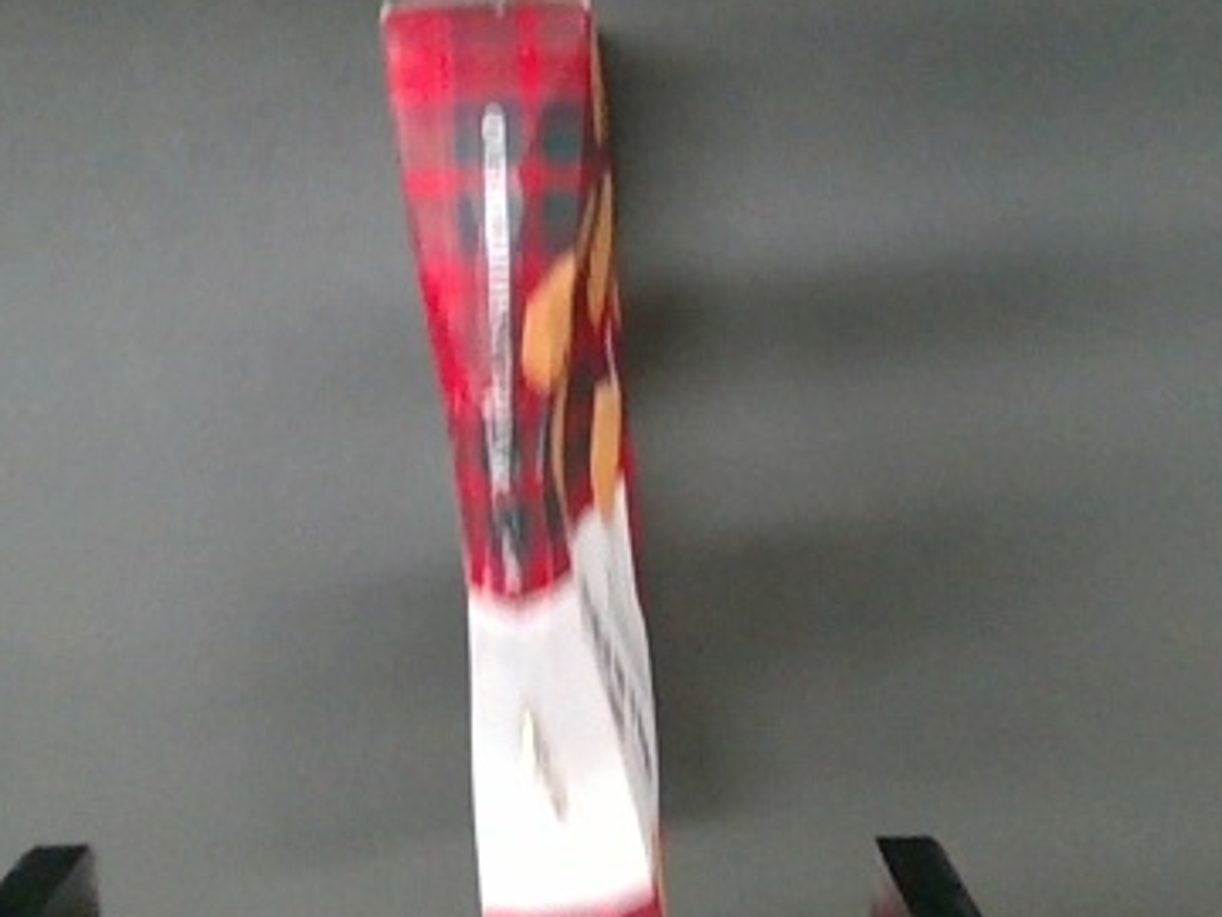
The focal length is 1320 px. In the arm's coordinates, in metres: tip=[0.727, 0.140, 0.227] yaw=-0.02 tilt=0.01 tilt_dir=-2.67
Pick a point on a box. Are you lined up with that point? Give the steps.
Box: at (548, 453)
Spot straight below the gripper: (514, 598)
Offset right in the picture: about 0.007 m
Offset up in the picture: about 0.030 m
Picture right, in the arm's axes = (cos(yaw), sin(yaw)) = (cos(-0.02), sin(-0.02)) = (1.000, -0.020)
Picture up, in the arm's axes = (-sin(yaw), cos(yaw)) = (0.020, 1.000)
Move = offset right * picture right + offset up * picture up = 0.007 * (1.000, -0.020) + 0.030 * (0.020, 1.000) = (0.008, 0.030) m
Goal = tip + move = (0.727, 0.140) + (0.008, 0.030) = (0.735, 0.170) m
Length of the move = sqrt(0.008^2 + 0.030^2) = 0.031 m
Lined up (within 0.02 m)? 0.031 >= 0.02, so no
